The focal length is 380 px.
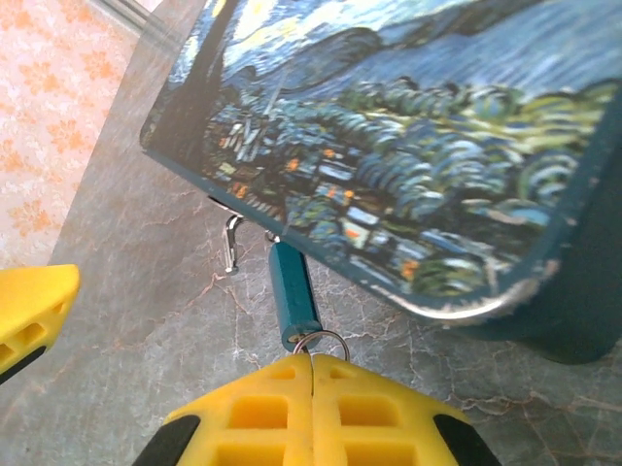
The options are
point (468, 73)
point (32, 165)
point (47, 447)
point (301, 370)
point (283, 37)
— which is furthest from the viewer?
point (32, 165)

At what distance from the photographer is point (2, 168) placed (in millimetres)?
550

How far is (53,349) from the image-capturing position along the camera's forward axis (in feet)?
1.260

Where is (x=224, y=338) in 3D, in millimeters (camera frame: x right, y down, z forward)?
(-48, 57, 200)

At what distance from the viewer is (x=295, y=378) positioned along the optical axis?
78 mm

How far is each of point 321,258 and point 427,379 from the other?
7.6 centimetres

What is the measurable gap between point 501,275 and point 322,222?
0.032 m

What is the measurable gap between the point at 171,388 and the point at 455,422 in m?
0.197

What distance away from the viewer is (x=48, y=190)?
1.933 ft

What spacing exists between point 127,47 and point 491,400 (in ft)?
2.639

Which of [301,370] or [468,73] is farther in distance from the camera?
[301,370]

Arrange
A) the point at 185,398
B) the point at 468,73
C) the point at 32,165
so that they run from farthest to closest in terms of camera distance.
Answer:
the point at 32,165 > the point at 185,398 > the point at 468,73

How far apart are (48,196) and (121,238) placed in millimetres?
332

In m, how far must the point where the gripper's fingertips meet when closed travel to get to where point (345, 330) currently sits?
0.057

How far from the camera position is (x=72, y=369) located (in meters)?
0.330

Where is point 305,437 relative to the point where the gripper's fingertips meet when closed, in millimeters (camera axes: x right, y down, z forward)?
(-2, -3, -35)

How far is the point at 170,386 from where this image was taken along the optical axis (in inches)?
8.60

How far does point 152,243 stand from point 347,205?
0.910 feet

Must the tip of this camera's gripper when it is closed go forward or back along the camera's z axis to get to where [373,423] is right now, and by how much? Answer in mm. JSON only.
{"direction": "back", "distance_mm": 20}

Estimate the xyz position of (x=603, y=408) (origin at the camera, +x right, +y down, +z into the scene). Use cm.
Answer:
(6.9, 4.3, 9.1)

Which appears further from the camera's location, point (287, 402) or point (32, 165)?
point (32, 165)

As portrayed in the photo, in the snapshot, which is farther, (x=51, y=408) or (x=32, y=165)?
(x=32, y=165)

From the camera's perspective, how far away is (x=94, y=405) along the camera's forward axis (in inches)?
10.93

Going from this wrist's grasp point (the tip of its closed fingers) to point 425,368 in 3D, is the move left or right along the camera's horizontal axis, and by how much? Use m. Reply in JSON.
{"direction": "right", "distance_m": 0.035}

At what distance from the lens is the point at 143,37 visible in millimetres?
627

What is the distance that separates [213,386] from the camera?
19.2 cm

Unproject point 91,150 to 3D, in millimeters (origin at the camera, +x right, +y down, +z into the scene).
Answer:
(-378, -134, 638)
